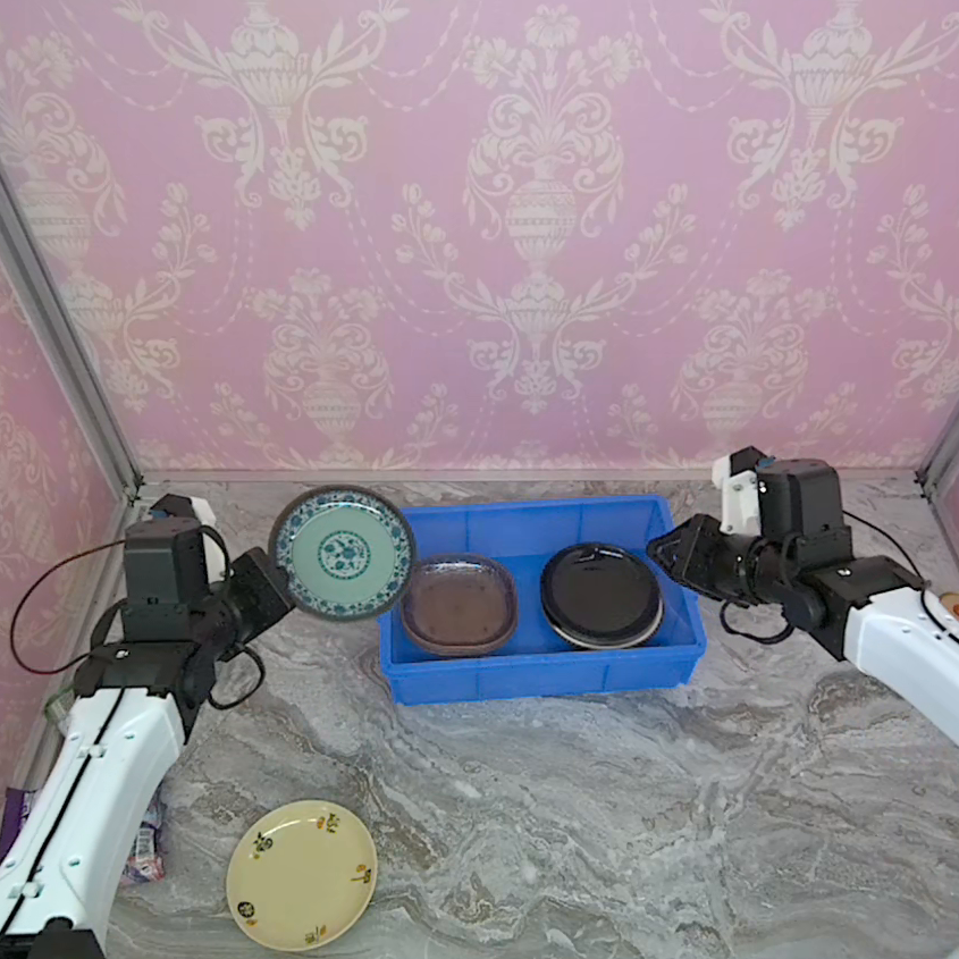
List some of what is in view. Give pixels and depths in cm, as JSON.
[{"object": "yellow floral plate", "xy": [301, 874], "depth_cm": 86.8}]
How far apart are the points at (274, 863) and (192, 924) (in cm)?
9.5
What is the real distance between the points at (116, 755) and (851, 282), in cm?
96.1
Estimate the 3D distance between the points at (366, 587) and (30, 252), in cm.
56.6
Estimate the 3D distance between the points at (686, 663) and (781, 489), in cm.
32.6
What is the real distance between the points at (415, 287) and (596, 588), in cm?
43.2
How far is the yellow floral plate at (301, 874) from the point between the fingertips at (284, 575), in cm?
30.9
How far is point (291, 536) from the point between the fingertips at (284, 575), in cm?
4.6
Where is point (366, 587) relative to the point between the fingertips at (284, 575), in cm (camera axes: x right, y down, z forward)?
8.0, 1.2, 1.5
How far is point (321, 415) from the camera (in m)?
1.193
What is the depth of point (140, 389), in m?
1.163
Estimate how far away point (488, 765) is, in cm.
95.2
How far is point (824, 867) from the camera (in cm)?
87.6
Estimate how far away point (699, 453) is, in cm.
125.4
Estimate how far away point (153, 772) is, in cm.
54.4
